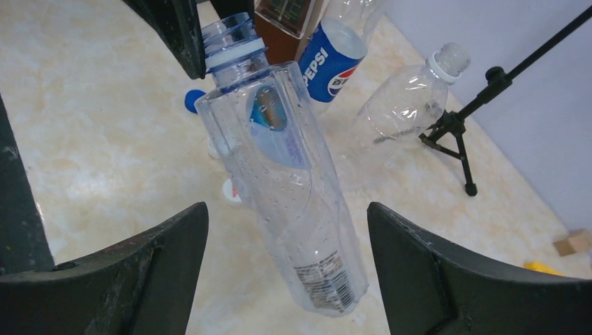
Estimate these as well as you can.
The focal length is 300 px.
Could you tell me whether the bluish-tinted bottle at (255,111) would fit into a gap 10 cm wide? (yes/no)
yes
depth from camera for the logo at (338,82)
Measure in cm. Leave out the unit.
35
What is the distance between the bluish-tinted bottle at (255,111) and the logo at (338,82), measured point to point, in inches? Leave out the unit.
9
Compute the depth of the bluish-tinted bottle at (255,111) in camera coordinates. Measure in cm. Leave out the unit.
14
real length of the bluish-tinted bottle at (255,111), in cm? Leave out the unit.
17
